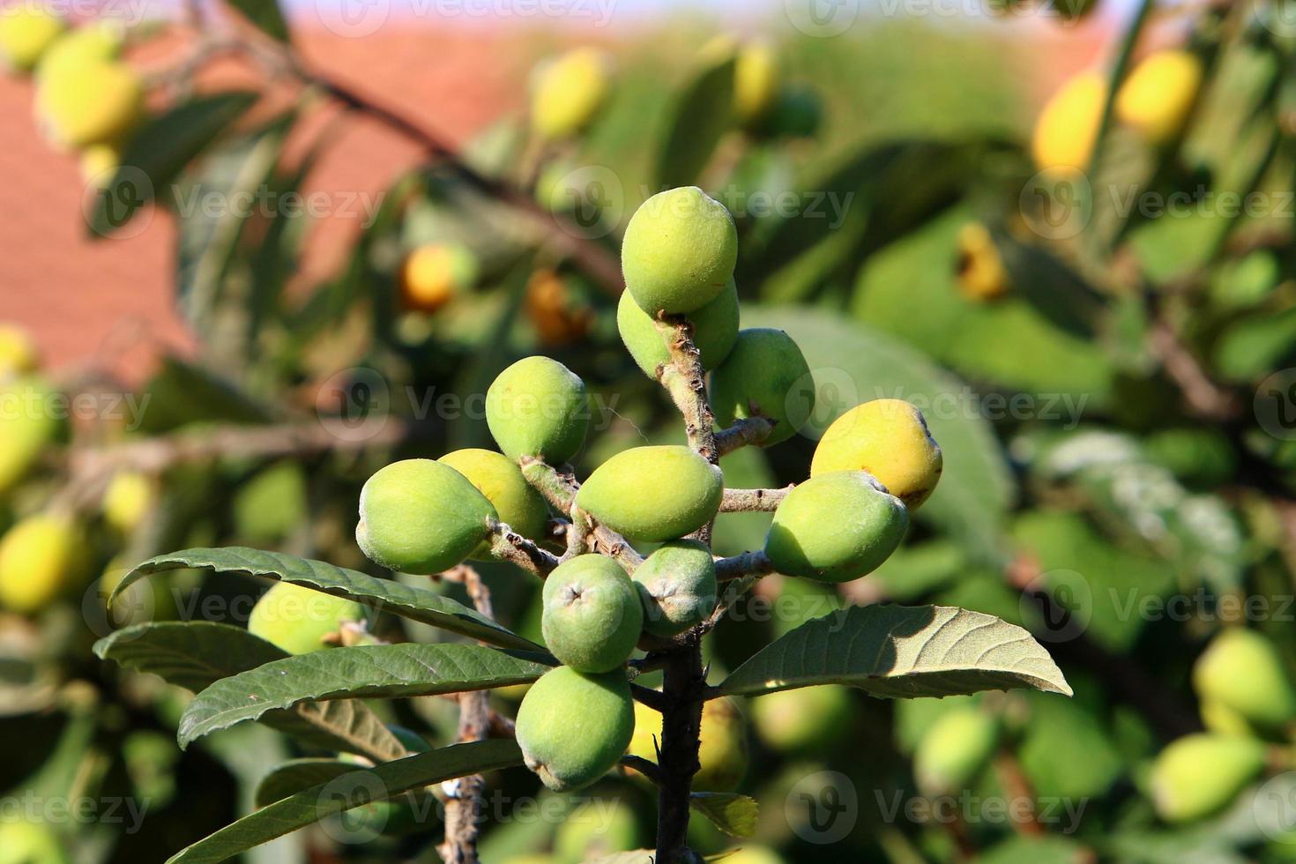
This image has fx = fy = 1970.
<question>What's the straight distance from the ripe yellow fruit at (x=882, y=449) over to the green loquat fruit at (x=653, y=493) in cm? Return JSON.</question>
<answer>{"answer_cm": 7.4}</answer>
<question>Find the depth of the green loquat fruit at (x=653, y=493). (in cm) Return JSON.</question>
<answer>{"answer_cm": 50.7}</answer>
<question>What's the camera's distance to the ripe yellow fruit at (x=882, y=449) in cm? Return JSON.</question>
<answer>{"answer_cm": 54.4}</answer>
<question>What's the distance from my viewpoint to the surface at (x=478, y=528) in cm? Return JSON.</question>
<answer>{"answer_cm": 52.6}</answer>
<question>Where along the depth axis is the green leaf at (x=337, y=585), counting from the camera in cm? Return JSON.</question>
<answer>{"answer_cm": 50.8}</answer>
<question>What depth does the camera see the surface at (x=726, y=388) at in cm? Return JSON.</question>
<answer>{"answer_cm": 56.9}</answer>
